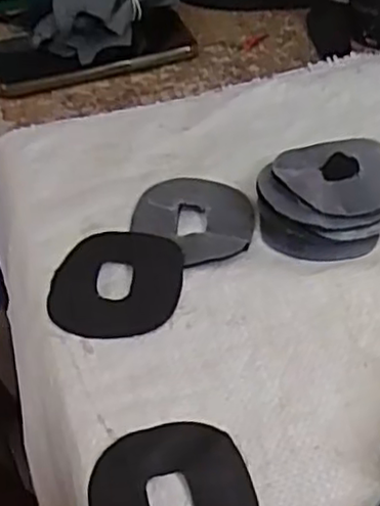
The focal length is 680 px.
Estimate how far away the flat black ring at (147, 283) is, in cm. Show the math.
Edge pixels: (49, 285), (182, 285)
True size ≈ 7.8 cm
Size in the image = 182 − 49 = 133 px
Distance = focal length × true size / size in the image = 680 × 7.8 / 133 = 39.9 cm
